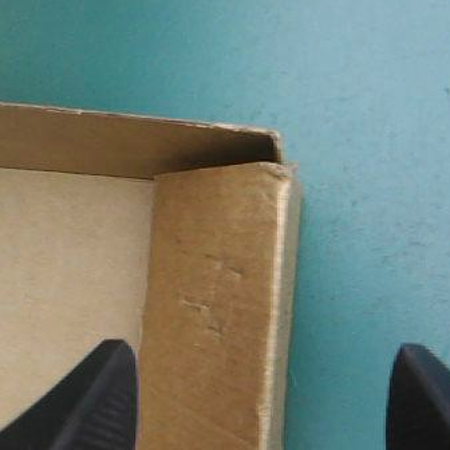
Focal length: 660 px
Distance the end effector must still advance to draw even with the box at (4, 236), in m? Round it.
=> 0.20 meters
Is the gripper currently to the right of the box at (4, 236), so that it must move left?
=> yes
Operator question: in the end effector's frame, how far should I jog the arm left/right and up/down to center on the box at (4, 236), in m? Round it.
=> 0.13 meters to the left, then 0.05 meters down
